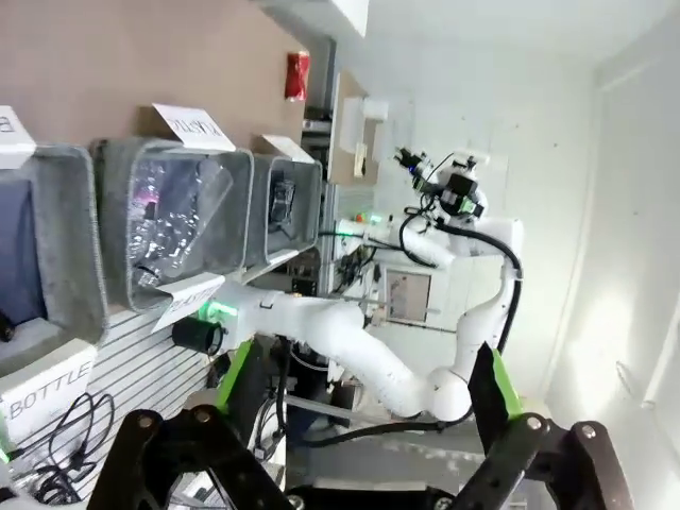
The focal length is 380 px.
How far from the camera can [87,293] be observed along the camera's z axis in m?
0.37

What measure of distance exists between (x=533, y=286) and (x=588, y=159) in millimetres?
1075

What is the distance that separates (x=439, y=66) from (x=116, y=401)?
2944mm

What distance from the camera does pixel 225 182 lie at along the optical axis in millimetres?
633

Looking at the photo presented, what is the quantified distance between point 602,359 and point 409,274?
1.47 metres

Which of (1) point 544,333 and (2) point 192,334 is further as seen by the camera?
(1) point 544,333

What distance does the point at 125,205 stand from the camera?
401mm

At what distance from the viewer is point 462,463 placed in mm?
3113

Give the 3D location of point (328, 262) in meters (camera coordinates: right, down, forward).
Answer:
(-0.101, -0.059, 2.037)

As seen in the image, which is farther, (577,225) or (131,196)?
(577,225)

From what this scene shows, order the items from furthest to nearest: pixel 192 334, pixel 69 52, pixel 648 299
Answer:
1. pixel 648 299
2. pixel 192 334
3. pixel 69 52

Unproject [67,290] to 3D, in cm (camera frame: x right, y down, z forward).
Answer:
(-34.0, 2.0, 37.9)

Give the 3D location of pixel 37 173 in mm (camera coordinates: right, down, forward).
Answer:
(-365, -118, 335)

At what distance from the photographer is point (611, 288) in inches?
82.51

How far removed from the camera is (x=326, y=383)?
2169 mm

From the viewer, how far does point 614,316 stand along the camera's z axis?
2016 mm

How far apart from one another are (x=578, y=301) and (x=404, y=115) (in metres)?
1.98

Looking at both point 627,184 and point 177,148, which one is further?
point 627,184

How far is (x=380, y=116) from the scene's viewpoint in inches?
86.57

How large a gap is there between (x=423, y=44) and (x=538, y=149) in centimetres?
120.1

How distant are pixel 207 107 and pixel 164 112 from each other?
0.20 meters

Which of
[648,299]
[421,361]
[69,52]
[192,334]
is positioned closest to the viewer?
[69,52]

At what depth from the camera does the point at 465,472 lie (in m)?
3.01
